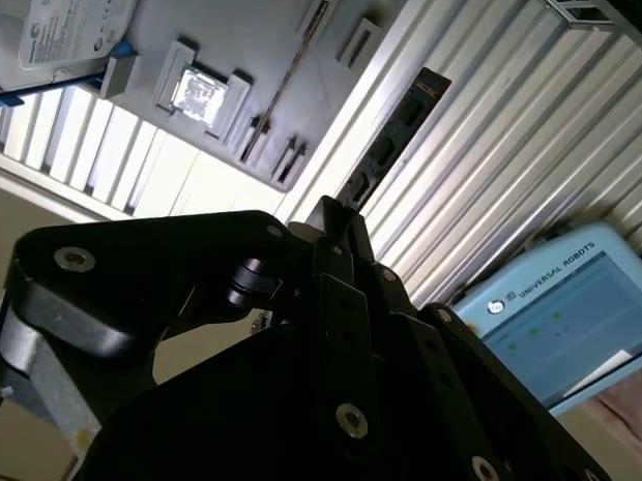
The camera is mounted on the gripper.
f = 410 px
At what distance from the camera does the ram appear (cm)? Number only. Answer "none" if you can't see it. 13.9
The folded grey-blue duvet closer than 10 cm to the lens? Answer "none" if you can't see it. none
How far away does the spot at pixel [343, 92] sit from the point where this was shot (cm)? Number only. 33.6
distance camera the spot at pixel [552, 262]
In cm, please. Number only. 38.1
